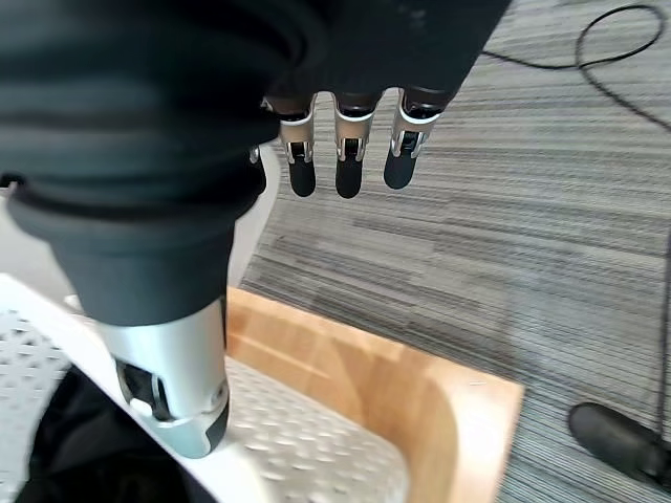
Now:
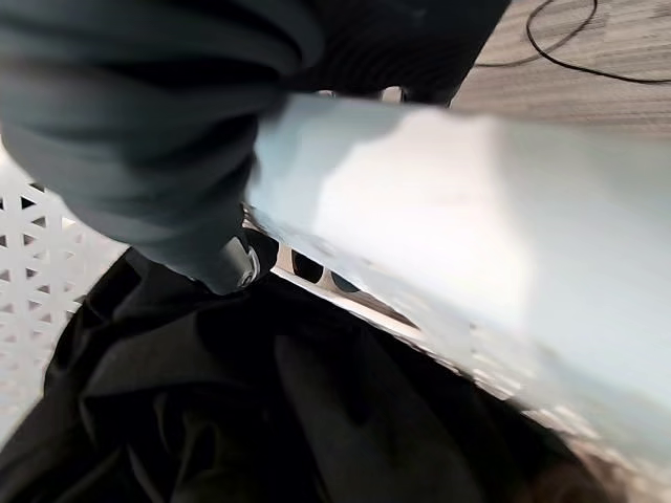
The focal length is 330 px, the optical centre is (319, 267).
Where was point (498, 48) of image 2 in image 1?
hidden
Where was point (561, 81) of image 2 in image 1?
[476, 65]
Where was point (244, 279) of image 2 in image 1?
on the gripper
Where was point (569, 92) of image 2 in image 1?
[483, 77]
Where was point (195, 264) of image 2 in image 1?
on the gripper
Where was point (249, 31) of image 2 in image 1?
on the gripper
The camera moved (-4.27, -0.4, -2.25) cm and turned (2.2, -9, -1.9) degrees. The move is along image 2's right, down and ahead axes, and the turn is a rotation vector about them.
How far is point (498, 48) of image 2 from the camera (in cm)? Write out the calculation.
Match in image 1: hidden, so can't triangulate
Estimated depth: about 72.1 cm
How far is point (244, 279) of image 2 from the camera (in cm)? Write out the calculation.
Match in image 1: it moves with the camera, so can't triangulate
Estimated depth: about 10.0 cm
